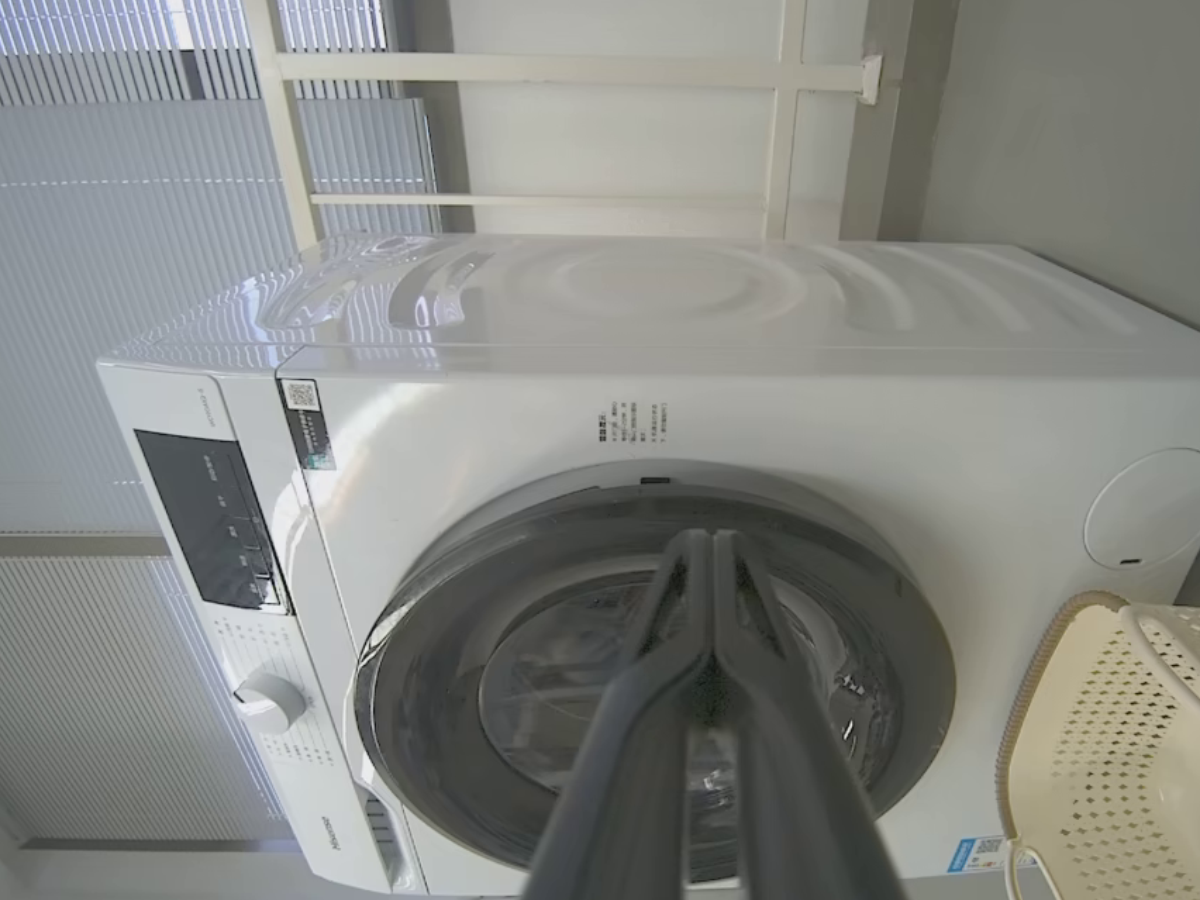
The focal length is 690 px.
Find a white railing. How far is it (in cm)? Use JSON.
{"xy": [782, 75], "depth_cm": 108.2}
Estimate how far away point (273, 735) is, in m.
0.589
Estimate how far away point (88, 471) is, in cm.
139.1
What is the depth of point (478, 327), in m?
0.499
